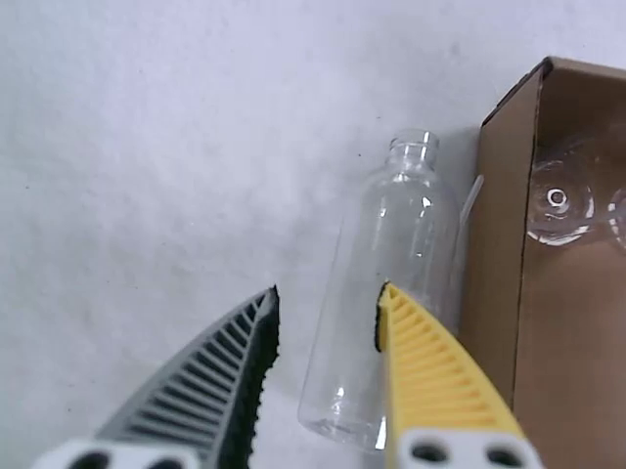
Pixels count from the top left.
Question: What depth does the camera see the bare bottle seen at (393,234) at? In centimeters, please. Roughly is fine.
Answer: 19

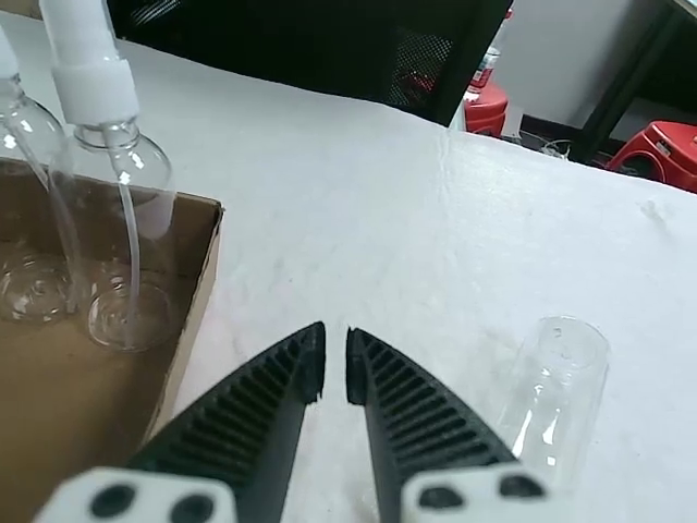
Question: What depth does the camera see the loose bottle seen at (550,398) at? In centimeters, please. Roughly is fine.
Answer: 26

